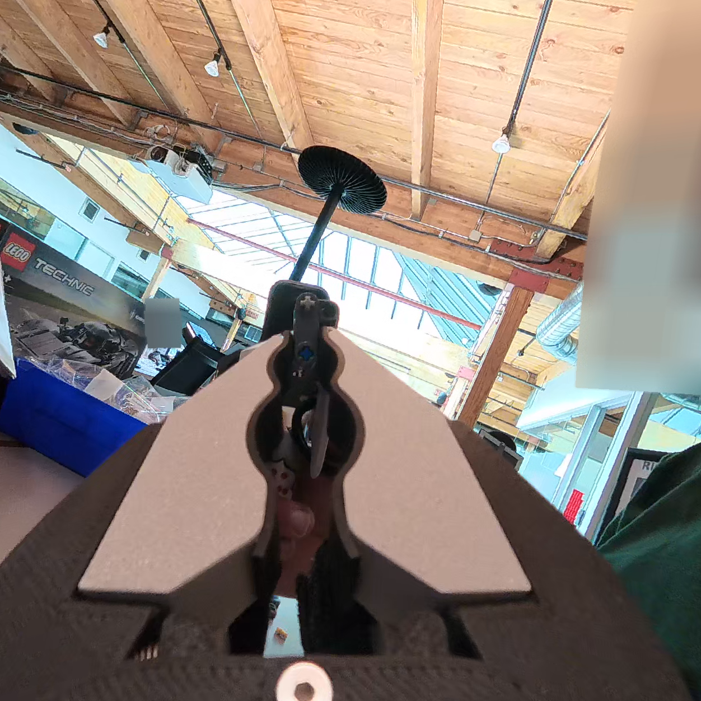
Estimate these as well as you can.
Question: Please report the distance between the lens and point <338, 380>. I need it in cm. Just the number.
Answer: 10.8

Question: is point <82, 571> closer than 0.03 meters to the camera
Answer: No.

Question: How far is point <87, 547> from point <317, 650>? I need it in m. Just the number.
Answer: 0.159

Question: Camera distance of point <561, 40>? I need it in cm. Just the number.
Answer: 282.8

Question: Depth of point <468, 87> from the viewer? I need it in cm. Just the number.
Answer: 337.4

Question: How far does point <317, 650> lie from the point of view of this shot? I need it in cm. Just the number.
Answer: 18.5

